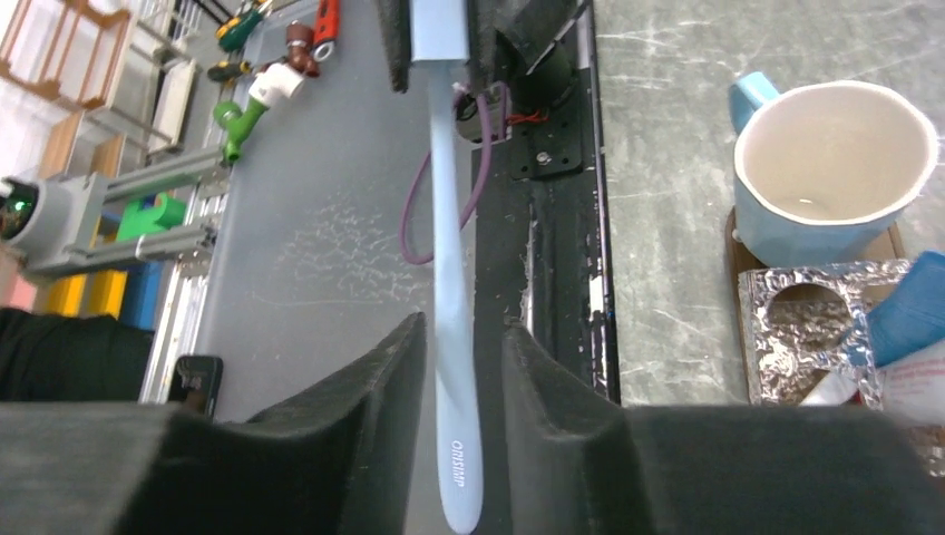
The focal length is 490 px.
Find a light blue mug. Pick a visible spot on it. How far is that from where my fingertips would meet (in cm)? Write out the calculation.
Where the fingertips would meet: pixel (462, 326), depth ≈ 14.9 cm
Light blue mug: pixel (838, 142), depth ≈ 26.7 cm
Forward = object depth - fingertip depth = 26.7 - 14.9 = 11.8 cm
Right of the fingertips ≈ 20.6 cm
Down from the fingertips ≈ -8.7 cm
Straight-line distance = sqrt(forward^2 + right^2 + down^2) = sqrt(11.8^2 + 20.6^2 + (-8.7)^2) = 25.3 cm
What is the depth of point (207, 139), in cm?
71.7
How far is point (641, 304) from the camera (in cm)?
39.1
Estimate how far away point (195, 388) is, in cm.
55.9
